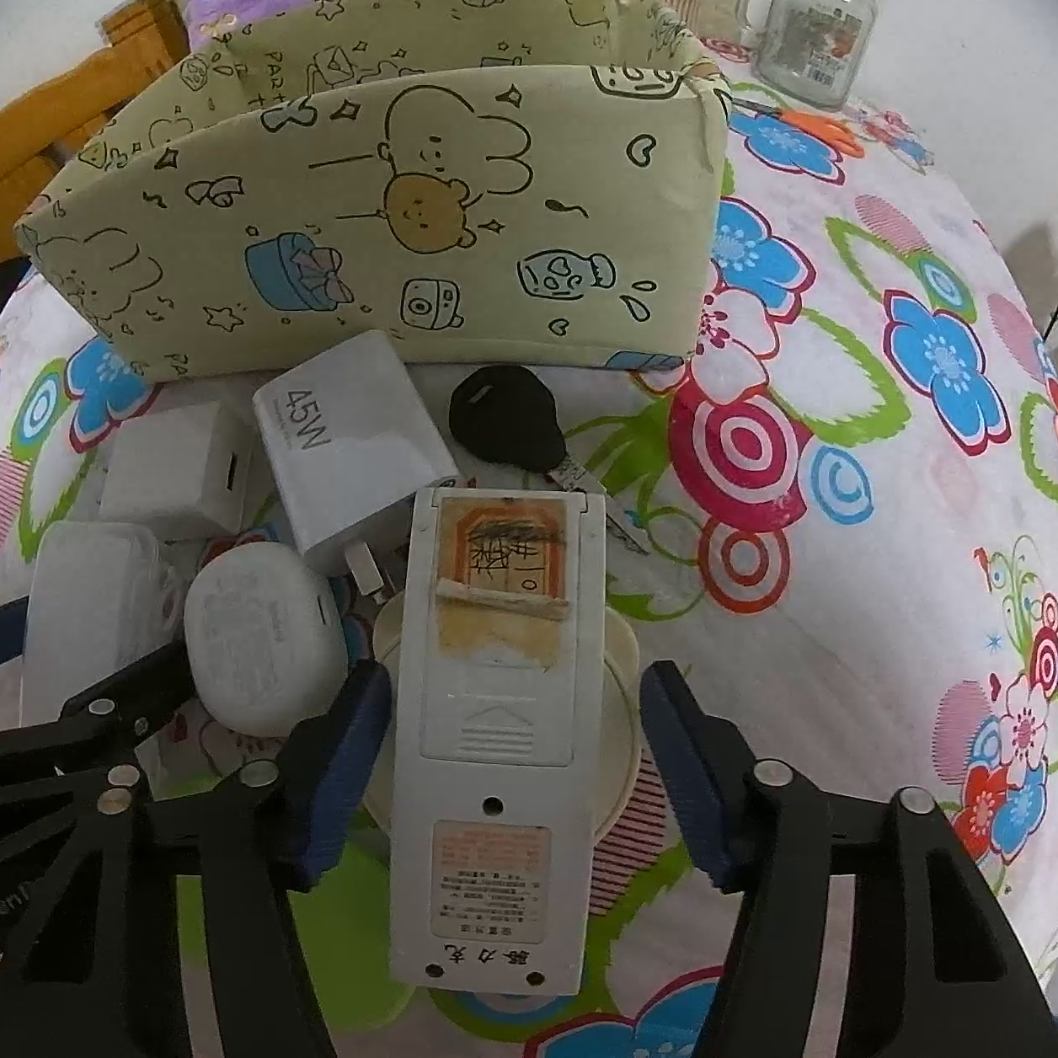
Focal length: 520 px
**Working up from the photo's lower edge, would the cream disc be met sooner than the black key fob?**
yes

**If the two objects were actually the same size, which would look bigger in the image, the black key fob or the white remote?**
the white remote

